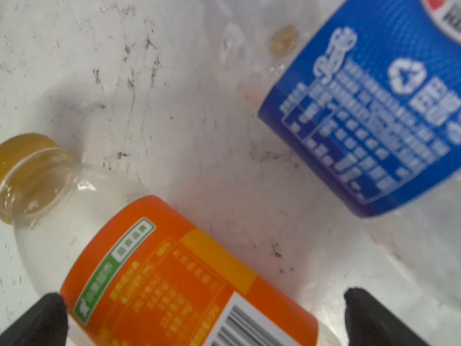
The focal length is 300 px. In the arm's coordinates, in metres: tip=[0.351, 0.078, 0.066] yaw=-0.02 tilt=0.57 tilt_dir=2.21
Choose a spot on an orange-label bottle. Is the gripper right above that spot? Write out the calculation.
Orange-label bottle: pixel (208, 340)
Spot straight below the gripper: (198, 305)
Offset right in the picture ≈ 0.006 m
Offset up in the picture ≈ -0.003 m
Picture right, in the arm's axes = (cos(yaw), sin(yaw)) = (cos(-0.02), sin(-0.02)) = (1.000, -0.020)
Picture up, in the arm's axes = (-sin(yaw), cos(yaw)) = (0.020, 1.000)
Move = offset right × picture right + offset up × picture up = 0.006 × (1.000, -0.020) + (-0.003) × (0.020, 1.000) = (0.006, -0.003) m
Target = tip + move = (0.351, 0.078) + (0.006, -0.003) = (0.357, 0.075) m
Length of the move = √(0.006² + (-0.003)²) = 0.007 m
Lined up (within 0.02 m)? 0.007 < 0.02, so yes
